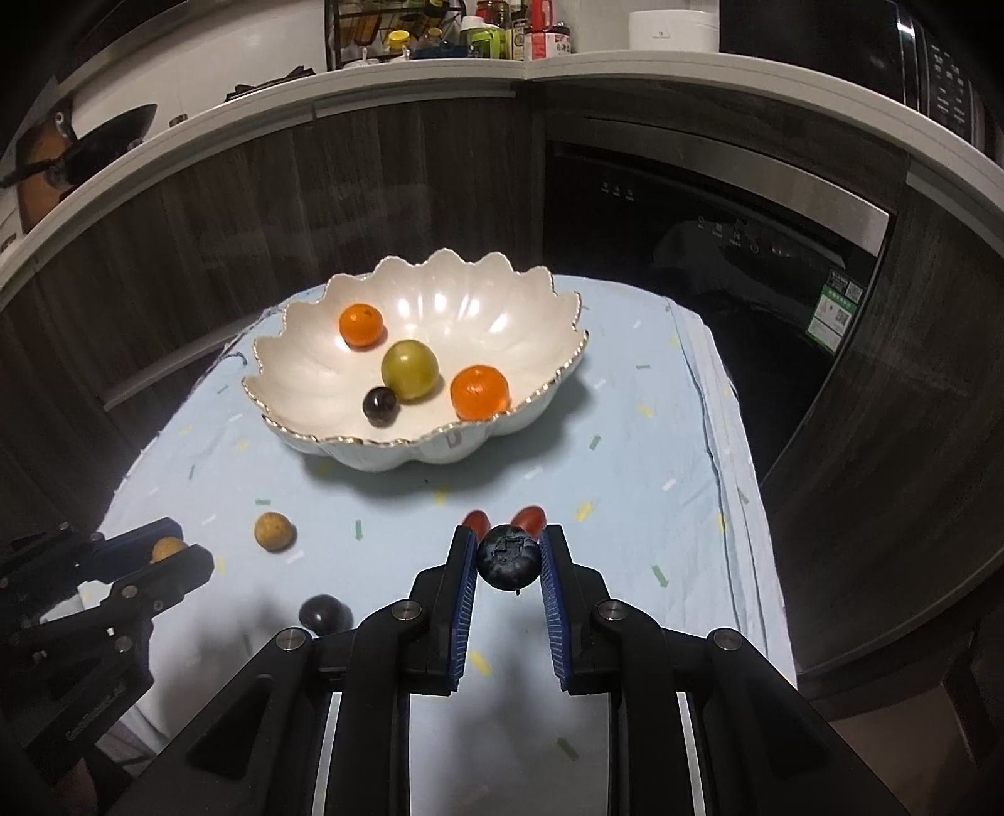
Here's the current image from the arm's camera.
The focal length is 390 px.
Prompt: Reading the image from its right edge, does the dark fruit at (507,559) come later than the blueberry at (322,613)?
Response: No.

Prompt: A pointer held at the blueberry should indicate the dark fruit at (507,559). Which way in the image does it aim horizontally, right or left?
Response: Right.

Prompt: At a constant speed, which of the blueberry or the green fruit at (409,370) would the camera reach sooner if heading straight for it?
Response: The blueberry.

